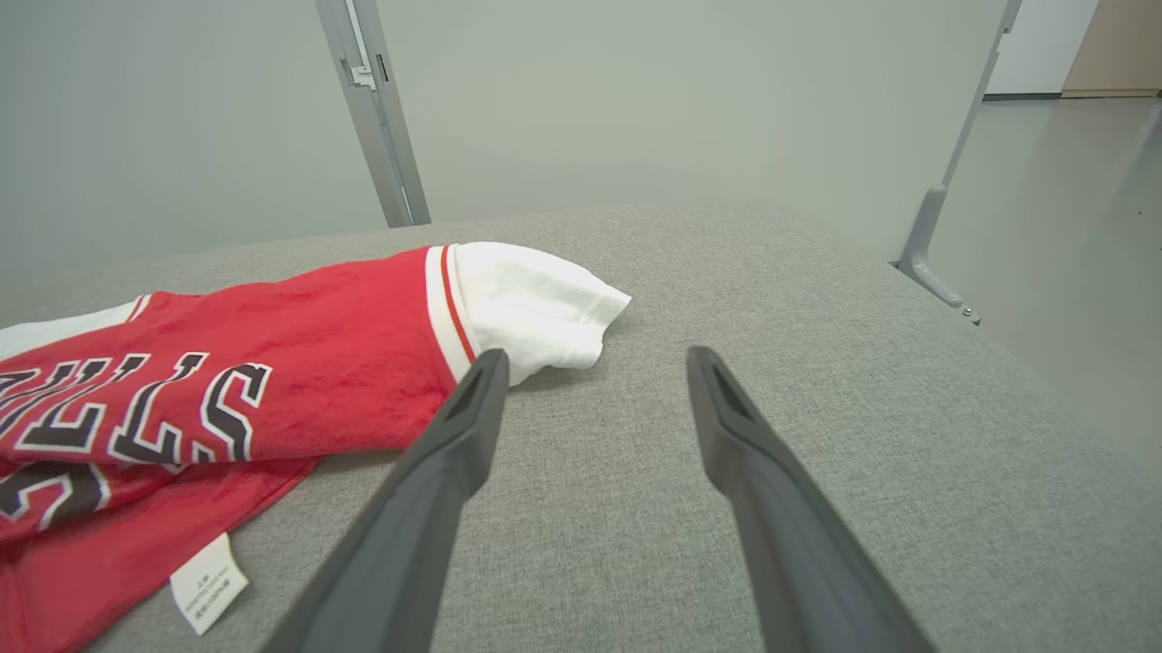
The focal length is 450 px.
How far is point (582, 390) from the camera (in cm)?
24.8
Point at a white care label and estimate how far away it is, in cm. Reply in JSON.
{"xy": [207, 581], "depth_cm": 17.3}
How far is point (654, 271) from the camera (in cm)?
34.9
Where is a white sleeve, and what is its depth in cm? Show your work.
Location: (542, 307)
Edges: (456, 276), (599, 355)
Size in pixels = √((599 - 456)² + (355 - 276)²) = 163 px
True size ≈ 9.2 cm
Distance = focal length × true size / size in pixels = 450 × 9.2 / 163 = 25.4 cm
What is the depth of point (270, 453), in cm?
19.5
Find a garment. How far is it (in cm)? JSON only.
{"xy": [183, 397], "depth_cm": 19.0}
